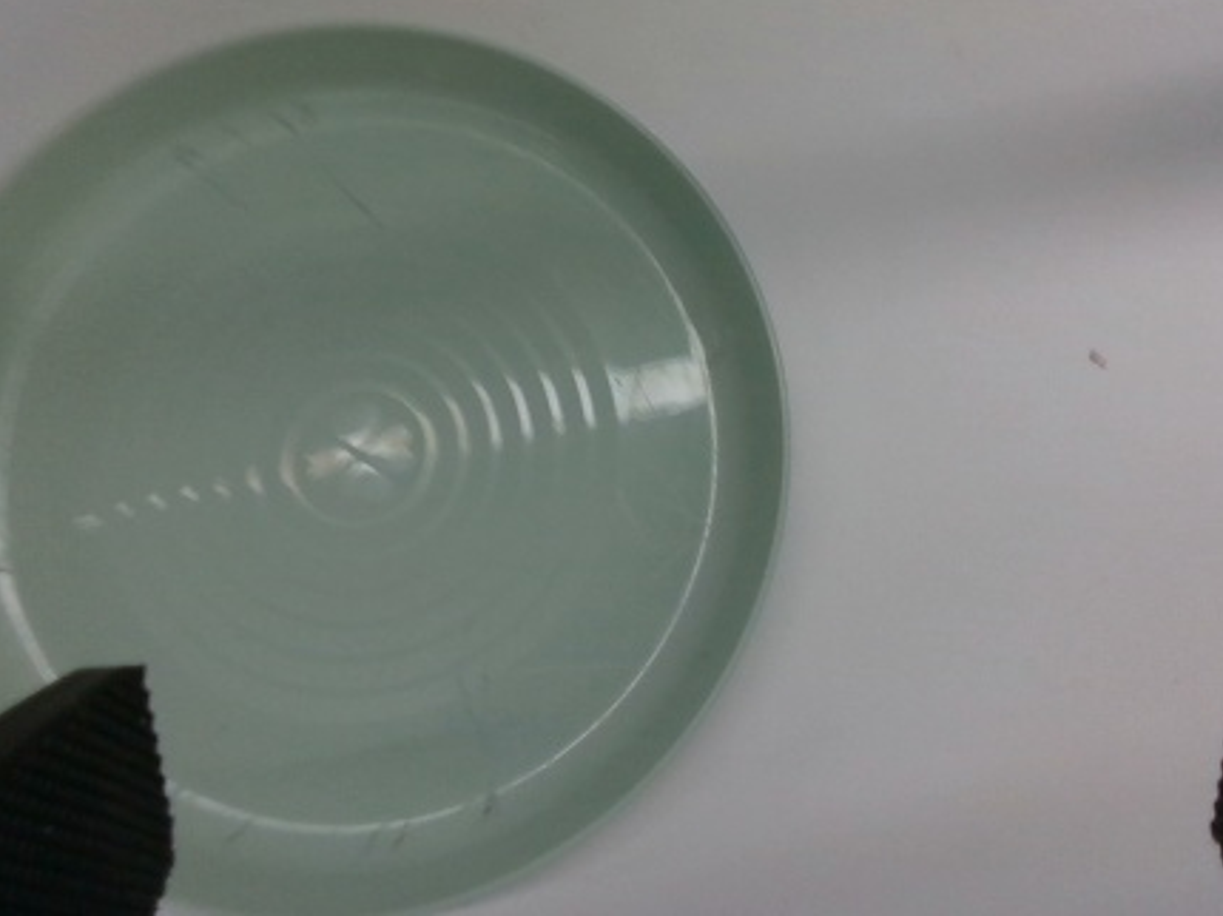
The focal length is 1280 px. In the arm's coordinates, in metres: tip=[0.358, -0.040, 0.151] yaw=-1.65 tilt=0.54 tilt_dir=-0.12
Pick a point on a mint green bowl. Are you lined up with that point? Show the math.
Mint green bowl: at (334, 456)
Going straight down, the gripper lands at: (668, 705)
Gap right in the image ≈ -0.069 m
Gap up in the image ≈ 0.051 m
Image right, in the arm's axes = (cos(yaw), sin(yaw)) = (cos(-1.65), sin(-1.65)) = (-0.079, -0.997)
Image up, in the arm's axes = (-sin(yaw), cos(yaw)) = (0.997, -0.079)
Move = gap right × image right + gap up × image up = -0.069 × (-0.079, -0.997) + 0.051 × (0.997, -0.079) = (0.056, 0.065) m
Target = tip + move = (0.358, -0.040) + (0.056, 0.065) = (0.414, 0.025) m
Length of the move = √(0.056² + 0.065²) = 0.086 m
Lined up (within 0.02 m)? 0.086 ≥ 0.02, so no
